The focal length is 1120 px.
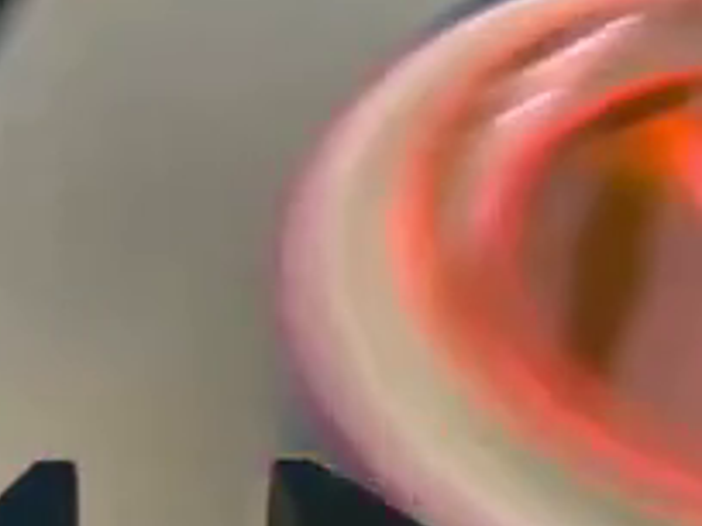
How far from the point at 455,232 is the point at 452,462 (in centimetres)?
6.2

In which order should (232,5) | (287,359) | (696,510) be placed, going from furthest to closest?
(232,5) → (287,359) → (696,510)

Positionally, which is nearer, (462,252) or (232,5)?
(462,252)

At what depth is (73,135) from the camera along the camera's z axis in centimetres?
36.3

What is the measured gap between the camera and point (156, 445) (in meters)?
0.277

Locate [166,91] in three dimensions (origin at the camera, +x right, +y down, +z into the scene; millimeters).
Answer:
(-62, -58, 373)

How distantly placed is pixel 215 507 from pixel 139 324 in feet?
0.209

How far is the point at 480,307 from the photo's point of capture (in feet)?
0.788

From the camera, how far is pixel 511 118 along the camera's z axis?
278 mm

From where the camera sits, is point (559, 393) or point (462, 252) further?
point (462, 252)

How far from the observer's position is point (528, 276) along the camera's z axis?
0.839ft

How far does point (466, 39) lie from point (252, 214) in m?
0.080

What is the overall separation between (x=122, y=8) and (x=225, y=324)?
16.3cm

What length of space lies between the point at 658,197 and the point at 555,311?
0.131 ft

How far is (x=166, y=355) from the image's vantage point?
0.970 ft

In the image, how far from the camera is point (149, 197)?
1.114 feet

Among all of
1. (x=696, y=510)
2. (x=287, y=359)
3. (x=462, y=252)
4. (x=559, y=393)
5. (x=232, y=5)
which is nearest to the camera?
(x=696, y=510)

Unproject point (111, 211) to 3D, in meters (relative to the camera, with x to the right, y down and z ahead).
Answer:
(-0.073, -0.016, 0.336)

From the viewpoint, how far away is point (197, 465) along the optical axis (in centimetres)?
27.2

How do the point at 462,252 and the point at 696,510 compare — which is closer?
the point at 696,510

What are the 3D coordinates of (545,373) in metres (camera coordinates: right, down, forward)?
(0.035, 0.021, 0.229)

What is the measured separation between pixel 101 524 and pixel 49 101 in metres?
0.172

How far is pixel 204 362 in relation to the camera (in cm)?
29.3
